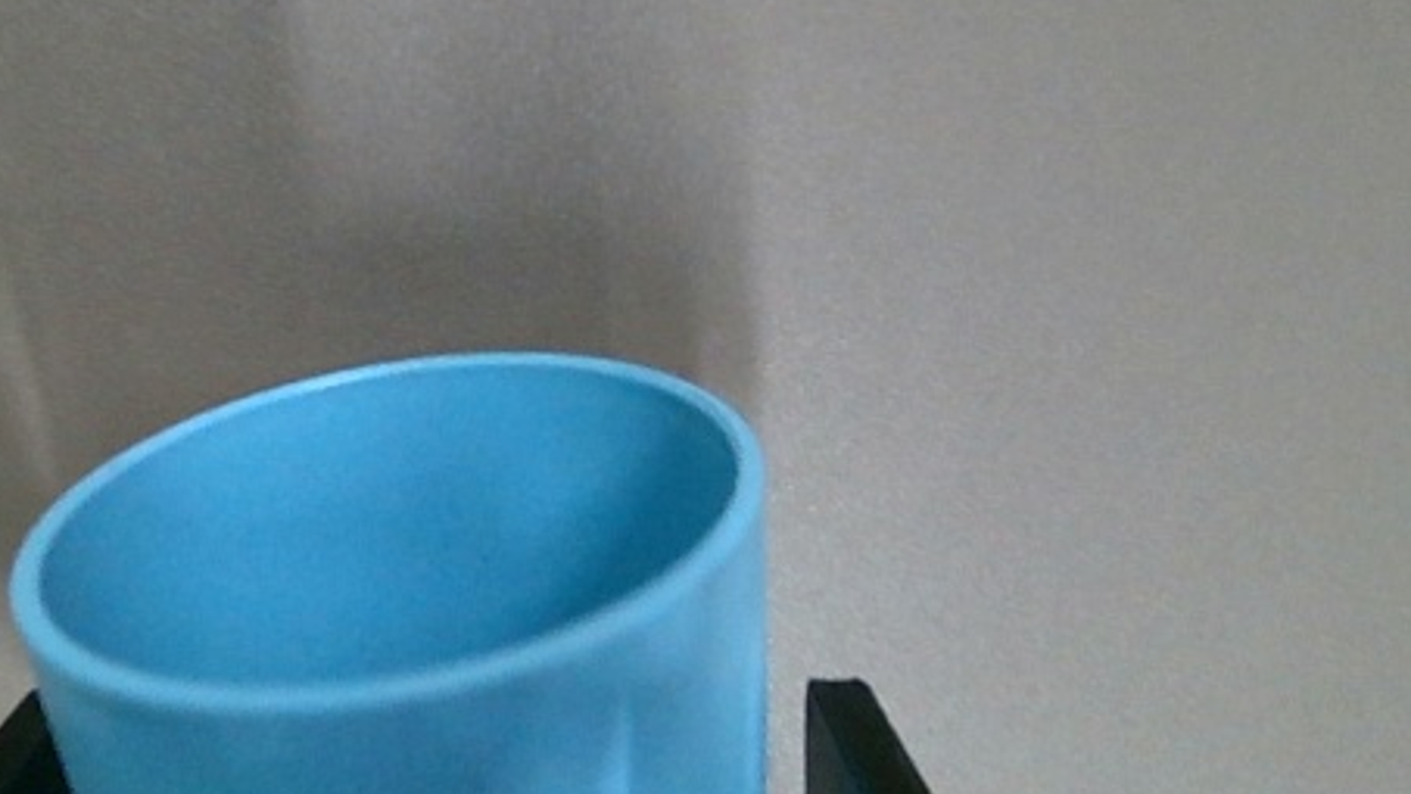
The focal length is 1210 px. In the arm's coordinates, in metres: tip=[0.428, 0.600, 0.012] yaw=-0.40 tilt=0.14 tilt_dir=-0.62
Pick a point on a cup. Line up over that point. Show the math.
Cup: at (403, 764)
Going straight down, the gripper lands at: (454, 708)
Error right in the picture ≈ -0.009 m
Error up in the picture ≈ 0.026 m (as if seen from straight overhead; perspective puts the point's pixel below the landing spot)
Picture right, in the arm's axes = (cos(yaw), sin(yaw)) = (cos(-0.40), sin(-0.40)) = (0.921, -0.389)
Picture up, in the arm's axes = (-sin(yaw), cos(yaw)) = (0.389, 0.921)
Move = error right × picture right + error up × picture up = -0.009 × (0.921, -0.389) + 0.026 × (0.389, 0.921) = (0.002, 0.027) m
Goal = tip + move = (0.428, 0.600) + (0.002, 0.027) = (0.430, 0.627) m
Length of the move = √(0.002² + 0.027²) = 0.027 m
Lined up already (within 0.02 m)? 0.027 ≥ 0.02, so no
